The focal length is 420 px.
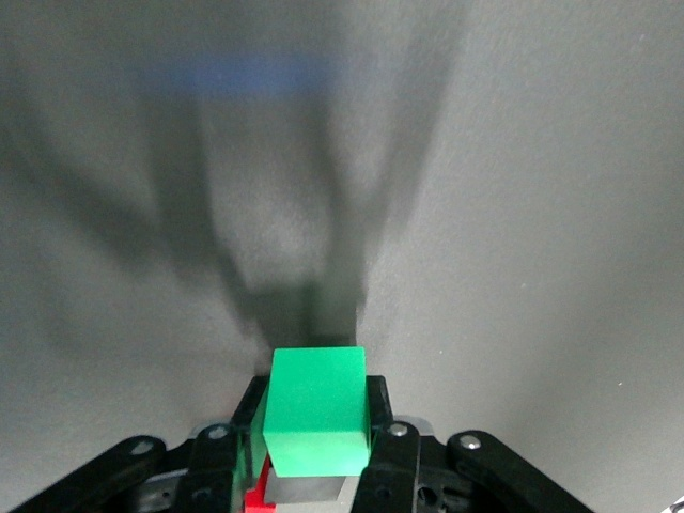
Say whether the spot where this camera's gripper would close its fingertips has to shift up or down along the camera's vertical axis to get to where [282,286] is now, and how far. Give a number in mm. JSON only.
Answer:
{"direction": "up", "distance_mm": 52}

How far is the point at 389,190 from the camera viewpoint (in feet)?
0.452

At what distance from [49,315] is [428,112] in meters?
0.153

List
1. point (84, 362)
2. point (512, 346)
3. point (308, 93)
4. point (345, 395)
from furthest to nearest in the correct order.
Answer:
1. point (512, 346)
2. point (84, 362)
3. point (345, 395)
4. point (308, 93)

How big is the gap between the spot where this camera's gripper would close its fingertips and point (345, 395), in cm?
3.1

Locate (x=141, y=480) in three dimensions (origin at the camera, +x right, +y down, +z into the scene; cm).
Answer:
(-5.1, 5.5, 10.3)

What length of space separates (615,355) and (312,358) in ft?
0.519

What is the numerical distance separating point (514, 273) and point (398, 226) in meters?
0.056

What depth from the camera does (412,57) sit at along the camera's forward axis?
114mm

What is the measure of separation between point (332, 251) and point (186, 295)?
57 mm

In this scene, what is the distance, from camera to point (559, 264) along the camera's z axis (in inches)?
6.53

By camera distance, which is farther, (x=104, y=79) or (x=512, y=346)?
(x=512, y=346)

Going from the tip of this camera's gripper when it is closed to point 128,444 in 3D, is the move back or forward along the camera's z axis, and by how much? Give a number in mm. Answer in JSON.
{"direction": "back", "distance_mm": 55}

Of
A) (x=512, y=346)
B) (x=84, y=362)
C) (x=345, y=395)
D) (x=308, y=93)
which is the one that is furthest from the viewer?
(x=512, y=346)

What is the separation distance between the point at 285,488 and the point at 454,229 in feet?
0.524

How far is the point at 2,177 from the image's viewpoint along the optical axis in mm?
121

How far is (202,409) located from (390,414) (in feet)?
0.356

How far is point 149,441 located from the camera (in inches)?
4.40

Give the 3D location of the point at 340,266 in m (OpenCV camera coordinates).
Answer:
(-0.002, 0.002, 0.154)

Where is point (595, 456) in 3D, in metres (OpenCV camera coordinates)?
(0.167, 0.130, 0.273)

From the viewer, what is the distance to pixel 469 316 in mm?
178

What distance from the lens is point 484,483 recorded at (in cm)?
9.6

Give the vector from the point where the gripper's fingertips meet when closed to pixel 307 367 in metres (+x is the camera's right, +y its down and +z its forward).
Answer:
(-0.003, -0.024, -0.014)

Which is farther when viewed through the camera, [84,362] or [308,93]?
[84,362]

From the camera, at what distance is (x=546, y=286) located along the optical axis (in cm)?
17.2

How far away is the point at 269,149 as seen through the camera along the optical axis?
12.5 centimetres

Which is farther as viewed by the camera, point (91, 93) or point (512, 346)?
point (512, 346)
